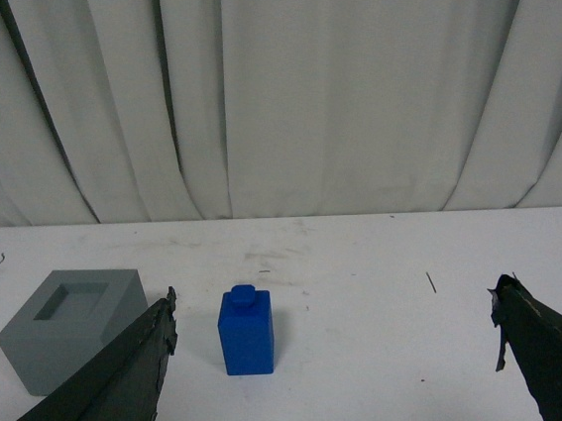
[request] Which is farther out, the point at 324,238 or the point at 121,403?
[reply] The point at 324,238
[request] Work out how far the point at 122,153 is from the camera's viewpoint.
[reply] Approximately 0.546 m
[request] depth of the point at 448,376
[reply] Approximately 0.370 m
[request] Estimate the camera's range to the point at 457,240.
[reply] Approximately 0.560 m
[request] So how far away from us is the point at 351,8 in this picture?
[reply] Approximately 0.442 m
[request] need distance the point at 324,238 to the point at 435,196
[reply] Approximately 0.187 m
